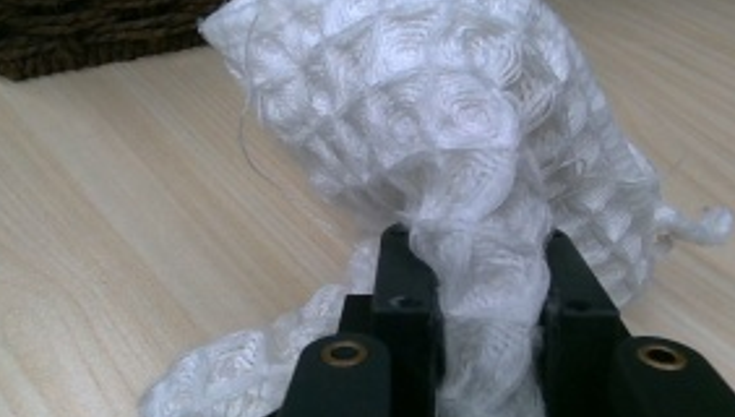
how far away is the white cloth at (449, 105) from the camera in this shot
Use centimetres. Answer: About 8.3 centimetres
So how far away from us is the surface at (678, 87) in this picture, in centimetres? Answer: About 20.5 centimetres
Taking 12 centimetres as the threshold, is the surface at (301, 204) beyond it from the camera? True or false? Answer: True
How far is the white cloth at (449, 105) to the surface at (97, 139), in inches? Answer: About 6.0 inches
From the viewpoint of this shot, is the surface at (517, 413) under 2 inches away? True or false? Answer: False
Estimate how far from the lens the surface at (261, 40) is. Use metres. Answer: About 0.096 metres
